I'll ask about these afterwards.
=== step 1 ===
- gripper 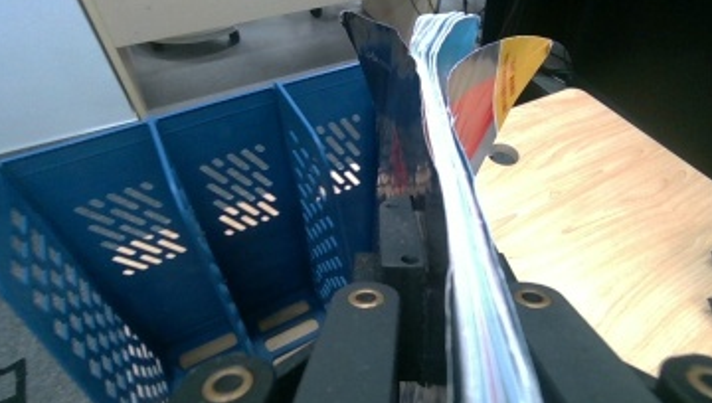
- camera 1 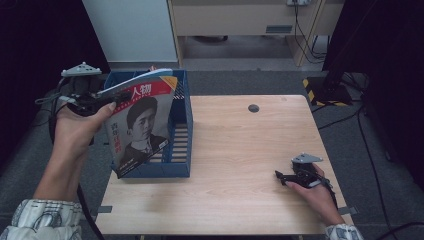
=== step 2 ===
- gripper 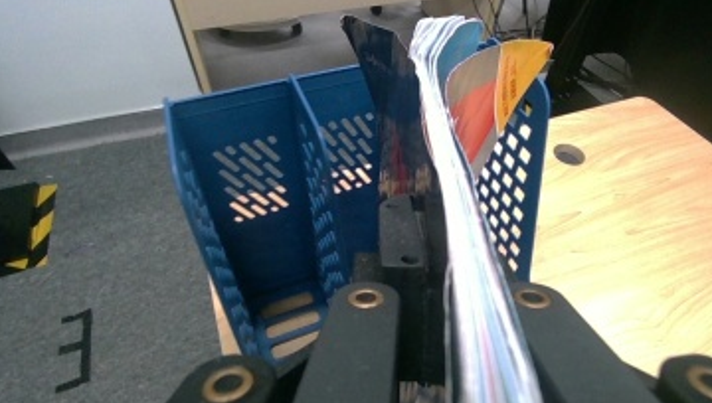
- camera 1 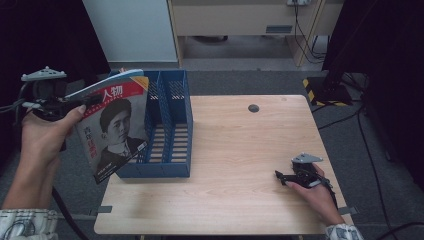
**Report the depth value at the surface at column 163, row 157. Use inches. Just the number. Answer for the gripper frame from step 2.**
60.0

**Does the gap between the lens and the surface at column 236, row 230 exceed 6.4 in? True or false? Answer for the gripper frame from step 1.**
true

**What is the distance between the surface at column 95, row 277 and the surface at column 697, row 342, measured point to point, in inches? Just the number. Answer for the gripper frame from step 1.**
23.4

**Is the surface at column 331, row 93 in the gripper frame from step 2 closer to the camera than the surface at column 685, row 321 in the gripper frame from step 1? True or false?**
true

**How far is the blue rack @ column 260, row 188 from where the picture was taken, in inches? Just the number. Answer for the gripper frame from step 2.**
14.6

